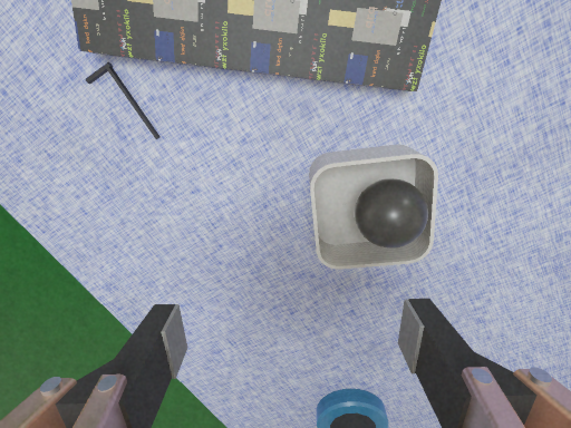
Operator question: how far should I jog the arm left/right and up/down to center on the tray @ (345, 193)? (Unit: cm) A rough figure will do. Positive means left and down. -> -5, 0
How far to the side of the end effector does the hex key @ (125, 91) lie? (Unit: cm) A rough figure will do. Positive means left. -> 13
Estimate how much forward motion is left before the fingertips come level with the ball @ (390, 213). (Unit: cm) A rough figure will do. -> 11
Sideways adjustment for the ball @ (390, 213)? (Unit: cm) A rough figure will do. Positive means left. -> -7
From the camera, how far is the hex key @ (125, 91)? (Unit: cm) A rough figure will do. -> 24
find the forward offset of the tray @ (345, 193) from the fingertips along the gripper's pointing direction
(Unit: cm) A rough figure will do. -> 16
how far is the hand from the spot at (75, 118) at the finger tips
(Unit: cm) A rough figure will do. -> 26
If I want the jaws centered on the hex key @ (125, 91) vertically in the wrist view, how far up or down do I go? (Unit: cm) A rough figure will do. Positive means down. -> -9
